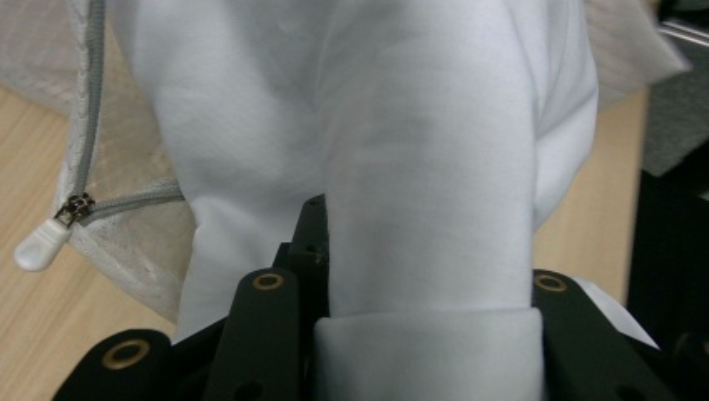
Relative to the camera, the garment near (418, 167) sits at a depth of 2.5in.
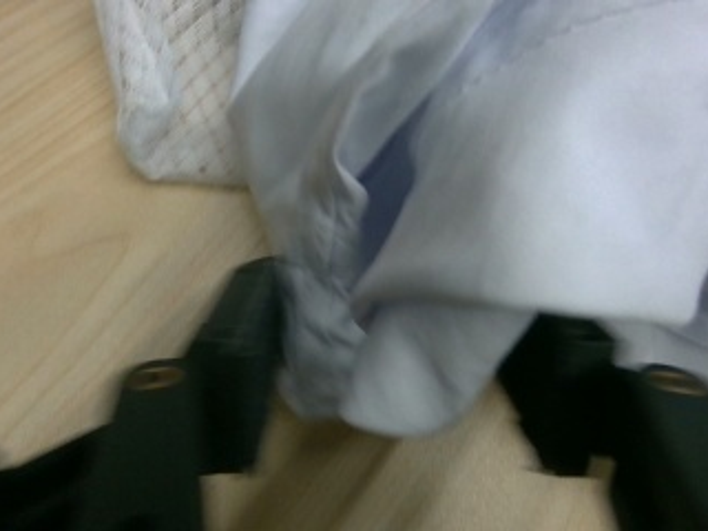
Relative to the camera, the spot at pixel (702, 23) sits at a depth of 2.7in.
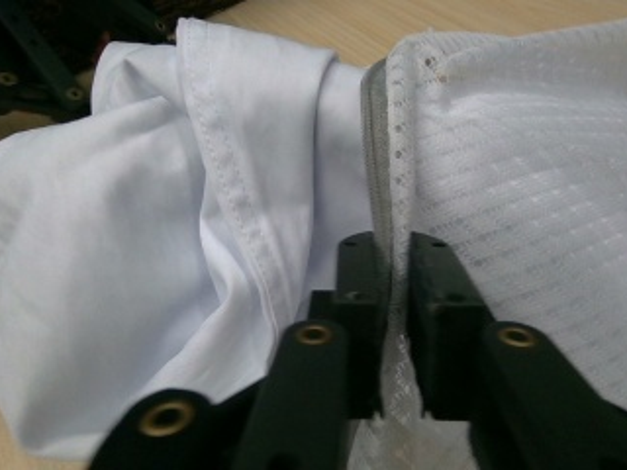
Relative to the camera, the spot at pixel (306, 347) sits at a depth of 2.6in.
